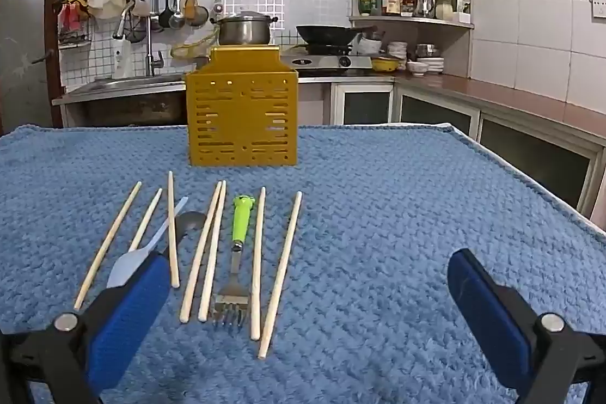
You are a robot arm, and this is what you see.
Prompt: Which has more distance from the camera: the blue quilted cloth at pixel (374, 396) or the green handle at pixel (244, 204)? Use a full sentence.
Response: Between the green handle at pixel (244, 204) and the blue quilted cloth at pixel (374, 396), the one lying at greater depth is the green handle.

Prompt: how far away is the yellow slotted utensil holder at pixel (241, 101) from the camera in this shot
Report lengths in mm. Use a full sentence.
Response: The z-distance from the camera to the yellow slotted utensil holder at pixel (241, 101) is 435 mm.

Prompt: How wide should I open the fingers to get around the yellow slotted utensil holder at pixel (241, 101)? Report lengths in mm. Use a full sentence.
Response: The real width of the yellow slotted utensil holder at pixel (241, 101) is roughly 148 mm.

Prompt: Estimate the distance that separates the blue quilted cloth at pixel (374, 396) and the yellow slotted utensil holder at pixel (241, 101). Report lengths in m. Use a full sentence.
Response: A string stretched from the blue quilted cloth at pixel (374, 396) to the yellow slotted utensil holder at pixel (241, 101) would measure 0.373 m.

